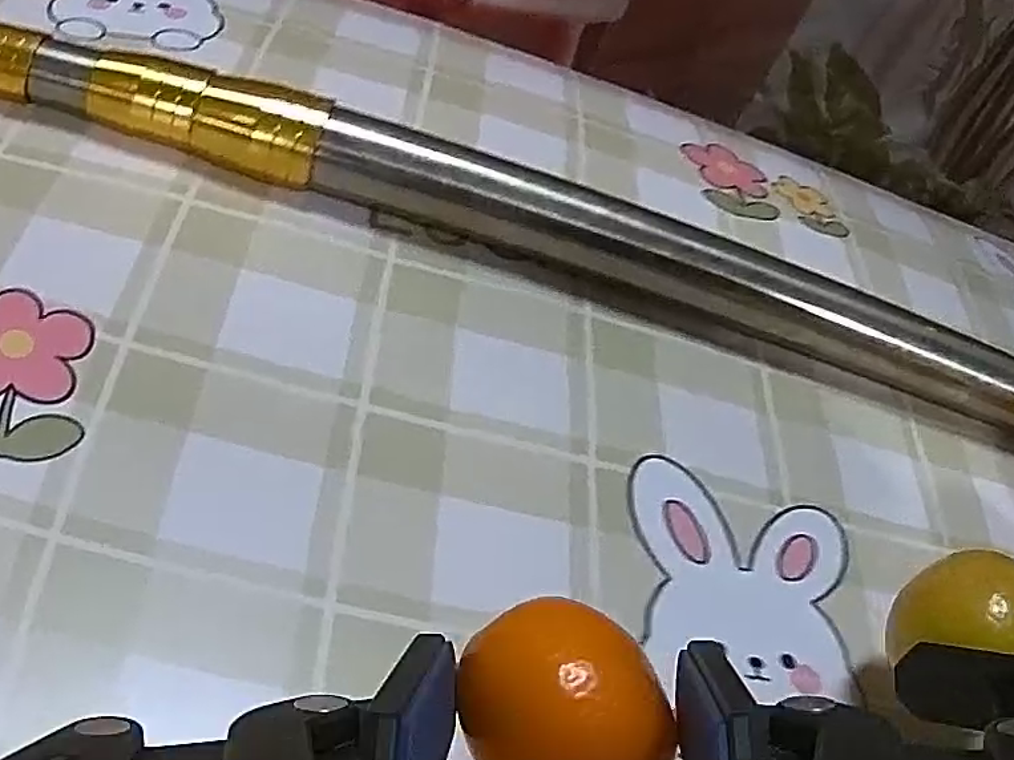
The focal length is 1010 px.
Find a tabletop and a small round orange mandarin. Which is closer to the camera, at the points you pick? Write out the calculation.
Tabletop: pixel (262, 481), depth ≈ 23.8 cm
Small round orange mandarin: pixel (568, 710), depth ≈ 14.4 cm
Depths: 14.4 < 23.8
Closer: small round orange mandarin
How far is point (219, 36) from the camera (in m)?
0.350
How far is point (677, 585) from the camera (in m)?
0.267
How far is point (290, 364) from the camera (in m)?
0.263
